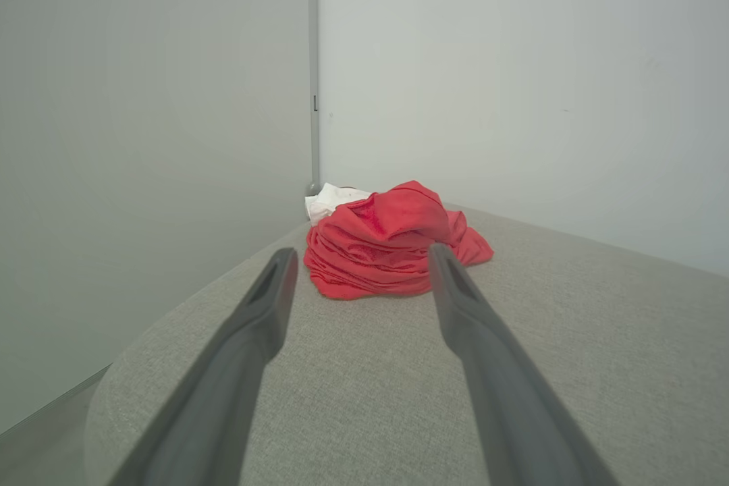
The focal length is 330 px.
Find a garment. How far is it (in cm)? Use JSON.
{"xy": [387, 244], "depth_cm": 29.6}
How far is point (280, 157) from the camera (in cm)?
78.7
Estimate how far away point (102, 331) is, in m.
0.541
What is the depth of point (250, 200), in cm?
74.3
